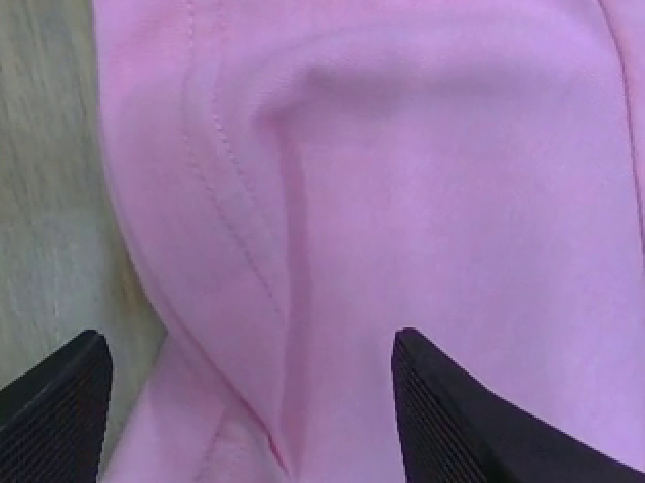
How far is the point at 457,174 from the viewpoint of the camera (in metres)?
0.170

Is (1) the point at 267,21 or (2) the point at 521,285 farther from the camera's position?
(2) the point at 521,285

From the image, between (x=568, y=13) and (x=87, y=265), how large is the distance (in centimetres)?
11.1

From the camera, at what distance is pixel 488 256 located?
6.95 inches

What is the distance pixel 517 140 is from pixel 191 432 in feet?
0.313

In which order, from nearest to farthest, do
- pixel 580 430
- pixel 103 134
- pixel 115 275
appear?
1. pixel 103 134
2. pixel 115 275
3. pixel 580 430

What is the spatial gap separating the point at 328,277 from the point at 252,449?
4.3 cm

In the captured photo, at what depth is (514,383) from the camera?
18.8 centimetres

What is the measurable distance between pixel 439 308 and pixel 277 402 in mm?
41

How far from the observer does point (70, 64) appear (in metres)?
0.157

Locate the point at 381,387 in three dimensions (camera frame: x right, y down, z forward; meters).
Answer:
(0.013, 0.033, 0.185)

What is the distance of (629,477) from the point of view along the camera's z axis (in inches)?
3.26

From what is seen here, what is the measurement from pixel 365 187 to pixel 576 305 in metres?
0.055

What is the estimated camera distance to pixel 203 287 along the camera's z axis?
157 millimetres

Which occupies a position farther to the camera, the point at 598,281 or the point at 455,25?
the point at 598,281

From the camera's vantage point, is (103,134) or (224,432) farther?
(224,432)

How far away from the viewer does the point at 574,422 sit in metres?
0.192

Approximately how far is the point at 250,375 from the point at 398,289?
1.45 inches

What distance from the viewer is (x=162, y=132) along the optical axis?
15.0 centimetres

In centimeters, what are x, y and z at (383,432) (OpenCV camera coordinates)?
(1.4, 4.4, 18.9)

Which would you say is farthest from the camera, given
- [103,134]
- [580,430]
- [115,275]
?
[580,430]

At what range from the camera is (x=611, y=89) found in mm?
166

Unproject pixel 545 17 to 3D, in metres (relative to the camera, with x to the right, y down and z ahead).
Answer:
(0.043, -0.044, 0.161)
